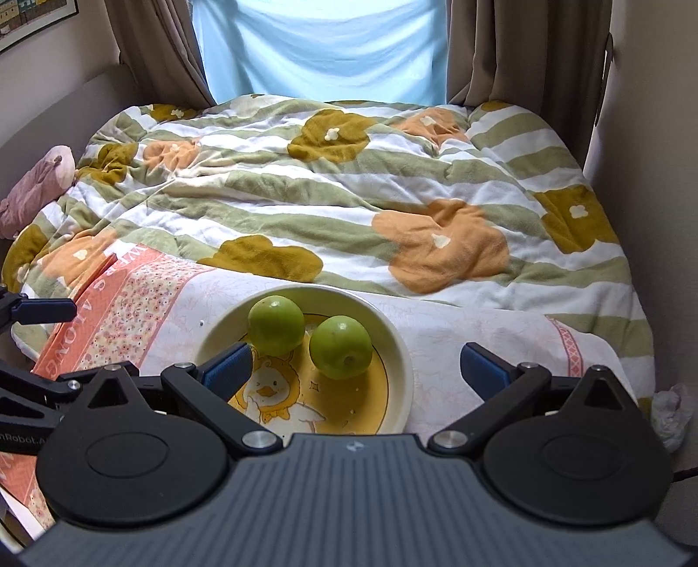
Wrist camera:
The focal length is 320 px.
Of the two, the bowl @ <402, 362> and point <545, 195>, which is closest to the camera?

The bowl @ <402, 362>

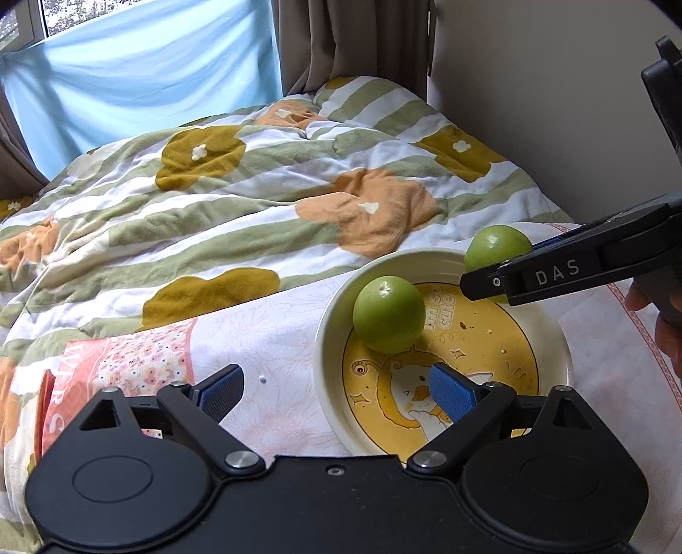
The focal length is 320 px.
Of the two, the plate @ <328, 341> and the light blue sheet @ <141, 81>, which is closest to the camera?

The plate

